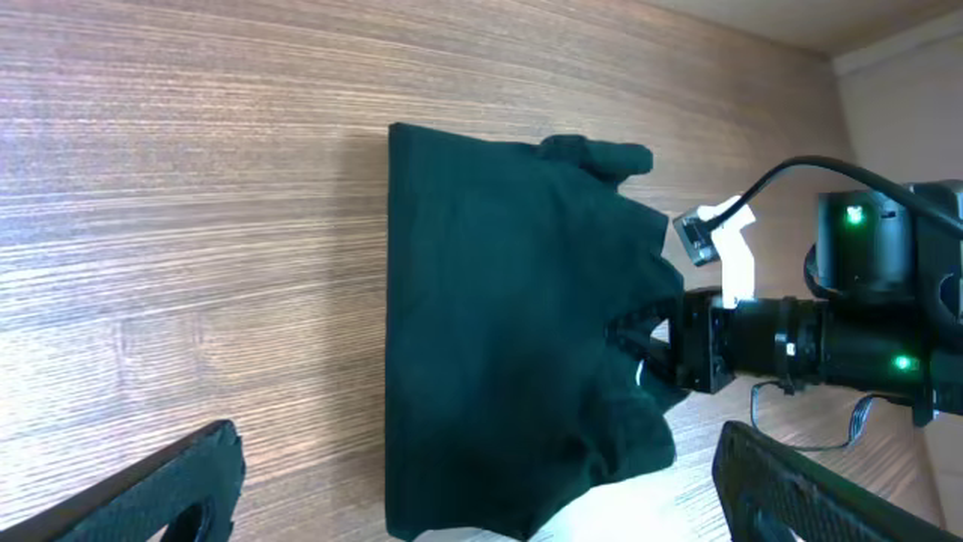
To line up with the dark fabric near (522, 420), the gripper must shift right.
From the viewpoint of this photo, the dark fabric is 36.9 centimeters away.
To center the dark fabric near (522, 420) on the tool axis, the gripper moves 3.1 centimeters right and 19.1 centimeters down.
